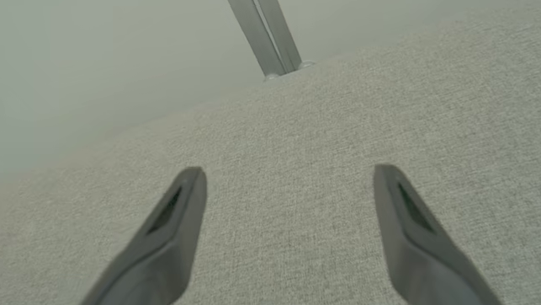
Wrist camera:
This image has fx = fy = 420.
* **pixel (209, 128) distance to camera:** 39 cm.
* **distance camera to pixel (85, 107):** 82 cm.
* **sensor-to-pixel (248, 56) distance:** 73 cm.
* **viewer distance to pixel (252, 206):** 28 cm.
* **range pixel (209, 128) to pixel (85, 107):** 54 cm.
* **real distance pixel (395, 27) to pixel (110, 188):** 52 cm.
